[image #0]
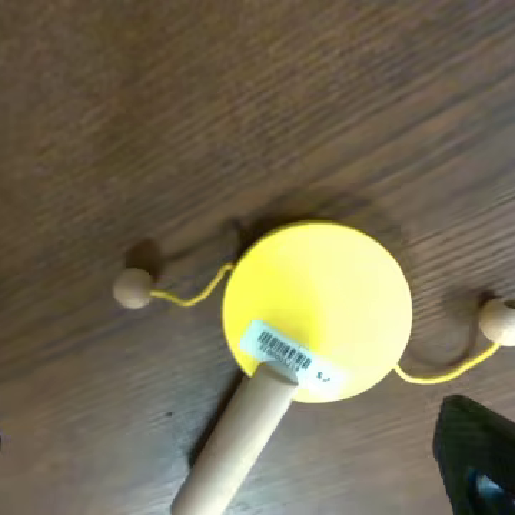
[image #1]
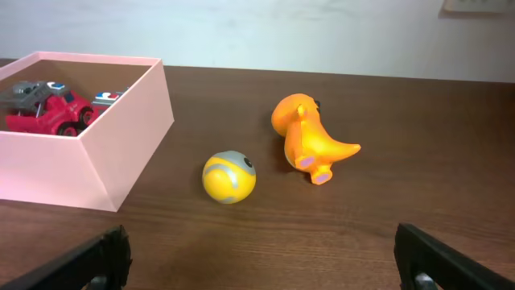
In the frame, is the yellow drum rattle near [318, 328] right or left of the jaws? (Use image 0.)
right
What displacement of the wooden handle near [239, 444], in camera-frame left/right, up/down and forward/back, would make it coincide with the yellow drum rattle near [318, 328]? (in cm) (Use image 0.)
right 2.0 / up 3.4 / back 0.9
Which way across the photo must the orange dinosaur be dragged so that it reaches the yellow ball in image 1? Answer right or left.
left
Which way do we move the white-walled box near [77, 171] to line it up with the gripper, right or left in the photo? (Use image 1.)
right
